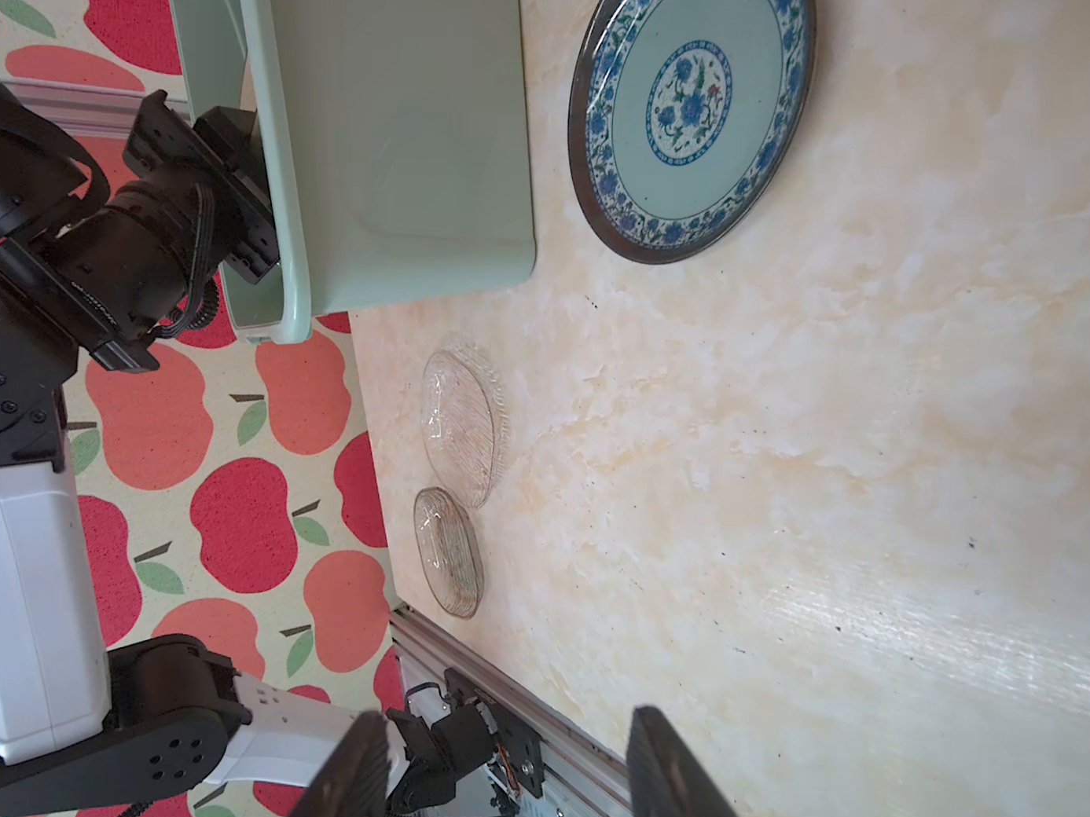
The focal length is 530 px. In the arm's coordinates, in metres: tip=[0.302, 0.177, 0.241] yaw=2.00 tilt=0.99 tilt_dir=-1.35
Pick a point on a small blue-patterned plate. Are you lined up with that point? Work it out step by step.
Small blue-patterned plate: at (694, 67)
Going straight down, the gripper lands at: (958, 470)
Gap right in the image ≈ -0.143 m
Gap up in the image ≈ 0.169 m
Image right, in the arm's axes = (cos(yaw), sin(yaw)) = (cos(2.00), sin(2.00)) = (-0.416, 0.909)
Image up, in the arm's axes = (-sin(yaw), cos(yaw)) = (-0.909, -0.416)
Move = gap right × image right + gap up × image up = -0.143 × (-0.416, 0.909) + 0.169 × (-0.909, -0.416) = (-0.094, -0.200) m
Goal = tip + move = (0.302, 0.177) + (-0.094, -0.200) = (0.208, -0.023) m
Distance to move = √((-0.094)² + (-0.200)²) = 0.221 m
Lined up (within 0.02 m)? 0.221 ≥ 0.02, so no
